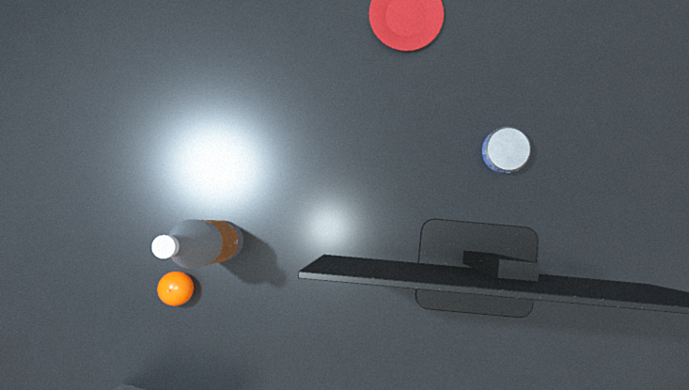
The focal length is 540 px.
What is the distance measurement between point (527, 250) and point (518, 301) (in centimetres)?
9.6

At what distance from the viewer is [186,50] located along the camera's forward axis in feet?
3.448

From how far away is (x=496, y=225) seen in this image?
998 mm

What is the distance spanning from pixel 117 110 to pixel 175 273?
1.105ft

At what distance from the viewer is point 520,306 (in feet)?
3.239

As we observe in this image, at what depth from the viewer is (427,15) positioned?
1.031m

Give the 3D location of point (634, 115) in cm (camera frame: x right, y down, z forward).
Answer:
(55.2, -15.2, 100.8)

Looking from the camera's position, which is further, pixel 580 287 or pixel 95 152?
pixel 95 152

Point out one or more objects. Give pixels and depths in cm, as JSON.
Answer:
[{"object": "bottle", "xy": [199, 242], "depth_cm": 80.7}, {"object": "can", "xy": [507, 149], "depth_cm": 98.0}, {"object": "monitor", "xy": [512, 242], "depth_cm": 99.4}, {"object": "plate", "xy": [406, 13], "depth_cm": 103.3}]

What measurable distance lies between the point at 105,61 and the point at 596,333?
1.064 meters

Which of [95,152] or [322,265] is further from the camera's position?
[95,152]

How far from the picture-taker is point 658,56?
1013mm

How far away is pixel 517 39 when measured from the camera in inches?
40.39

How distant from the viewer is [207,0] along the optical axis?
1055 millimetres

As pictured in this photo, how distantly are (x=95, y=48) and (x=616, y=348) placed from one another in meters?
1.139

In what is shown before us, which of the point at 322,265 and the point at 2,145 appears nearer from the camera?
the point at 322,265

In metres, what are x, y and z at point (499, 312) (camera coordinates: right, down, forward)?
(0.288, 0.218, 0.988)

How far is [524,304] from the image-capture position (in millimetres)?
987
